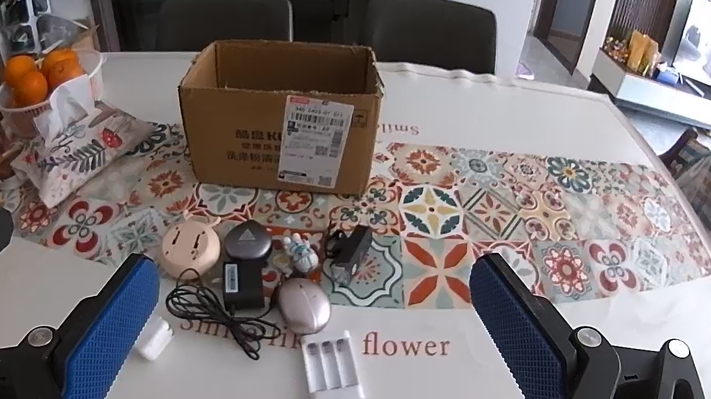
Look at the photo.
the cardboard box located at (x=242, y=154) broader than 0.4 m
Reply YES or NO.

NO.

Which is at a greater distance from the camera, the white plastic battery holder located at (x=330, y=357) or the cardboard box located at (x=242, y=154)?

The cardboard box is farther.

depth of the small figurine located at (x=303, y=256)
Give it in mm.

It's 395 mm away.

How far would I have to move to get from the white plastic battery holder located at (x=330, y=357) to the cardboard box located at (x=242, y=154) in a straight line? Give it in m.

roughly 0.269 m

